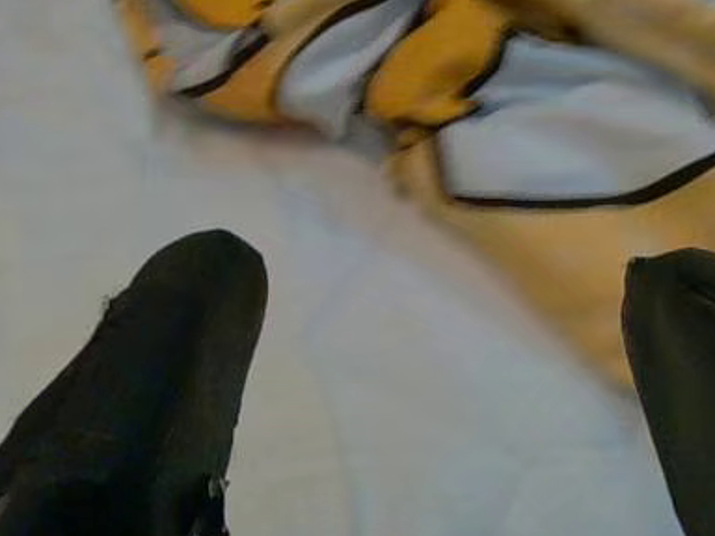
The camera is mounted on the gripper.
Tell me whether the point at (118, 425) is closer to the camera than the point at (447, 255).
yes

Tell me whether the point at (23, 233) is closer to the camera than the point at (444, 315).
no

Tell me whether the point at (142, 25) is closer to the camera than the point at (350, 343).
no

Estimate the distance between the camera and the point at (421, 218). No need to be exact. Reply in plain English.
Roughly 13 in.

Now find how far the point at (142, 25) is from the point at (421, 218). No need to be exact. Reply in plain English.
I get 9 in.

